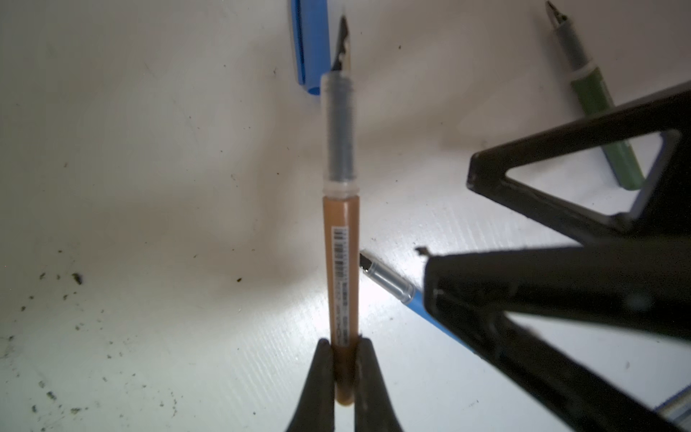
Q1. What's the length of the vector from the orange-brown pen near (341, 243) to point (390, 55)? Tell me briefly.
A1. They're about 0.107 m apart.

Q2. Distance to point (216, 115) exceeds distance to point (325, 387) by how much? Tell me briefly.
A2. Something like 0.053 m.

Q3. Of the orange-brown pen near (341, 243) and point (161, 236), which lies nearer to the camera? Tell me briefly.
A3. It looks like the orange-brown pen near (341, 243) is nearer.

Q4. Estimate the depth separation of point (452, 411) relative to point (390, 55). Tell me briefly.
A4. Looks like 0.034 m.

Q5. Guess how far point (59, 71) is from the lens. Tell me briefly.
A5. Looks like 0.111 m.

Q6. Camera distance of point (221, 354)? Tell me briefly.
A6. About 0.136 m.

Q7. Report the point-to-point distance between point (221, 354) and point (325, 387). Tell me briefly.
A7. They're about 0.097 m apart.

